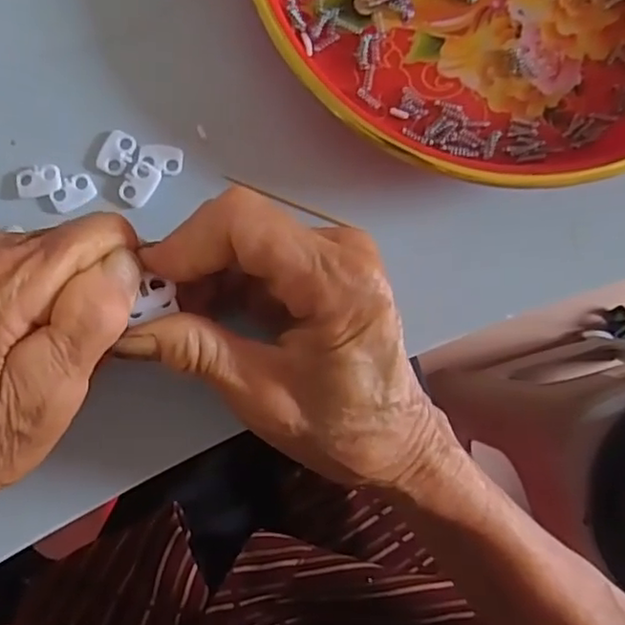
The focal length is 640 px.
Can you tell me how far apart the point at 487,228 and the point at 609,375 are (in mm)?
558

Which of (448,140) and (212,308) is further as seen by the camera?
(448,140)

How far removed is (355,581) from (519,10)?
0.297m

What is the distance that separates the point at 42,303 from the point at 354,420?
102 millimetres

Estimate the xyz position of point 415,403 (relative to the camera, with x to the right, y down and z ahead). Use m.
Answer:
(0.034, 0.031, 0.225)

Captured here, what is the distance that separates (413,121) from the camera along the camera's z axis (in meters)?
0.274

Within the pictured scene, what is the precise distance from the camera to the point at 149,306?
208 mm

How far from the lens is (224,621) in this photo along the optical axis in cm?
36.5

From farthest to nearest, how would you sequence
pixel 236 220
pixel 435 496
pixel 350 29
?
pixel 350 29, pixel 435 496, pixel 236 220

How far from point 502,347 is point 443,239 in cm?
81.5

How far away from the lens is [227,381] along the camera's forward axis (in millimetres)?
206

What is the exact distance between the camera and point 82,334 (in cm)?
18.0

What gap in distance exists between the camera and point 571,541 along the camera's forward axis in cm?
72.4

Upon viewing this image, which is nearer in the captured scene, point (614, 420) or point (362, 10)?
point (362, 10)

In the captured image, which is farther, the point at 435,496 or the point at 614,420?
the point at 614,420

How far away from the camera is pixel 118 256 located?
7.77 inches

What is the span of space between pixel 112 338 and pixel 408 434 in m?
0.103

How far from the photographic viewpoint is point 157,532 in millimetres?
367

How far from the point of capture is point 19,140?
0.838 feet

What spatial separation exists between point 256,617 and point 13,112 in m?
0.300

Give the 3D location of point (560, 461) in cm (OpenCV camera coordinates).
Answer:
(25.8, 15.7, 71.7)

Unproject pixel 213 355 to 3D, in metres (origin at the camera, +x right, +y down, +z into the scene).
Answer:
(-0.033, 0.014, 0.206)

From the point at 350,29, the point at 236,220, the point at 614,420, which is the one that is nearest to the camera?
the point at 236,220
